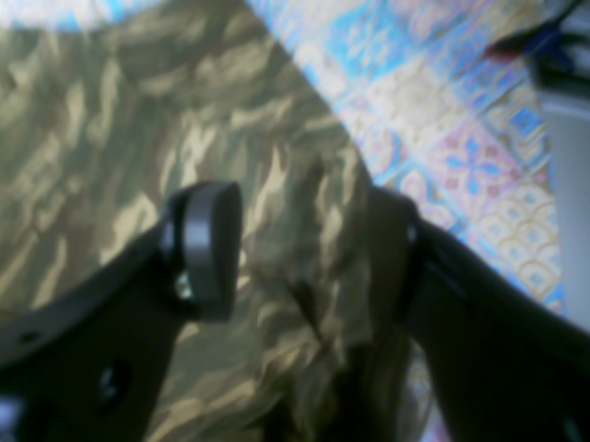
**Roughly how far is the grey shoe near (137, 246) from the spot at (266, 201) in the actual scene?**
No grey shoe in this image

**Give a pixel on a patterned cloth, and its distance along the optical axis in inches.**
(457, 153), 12.8 in

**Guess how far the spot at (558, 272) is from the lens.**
12.3 in

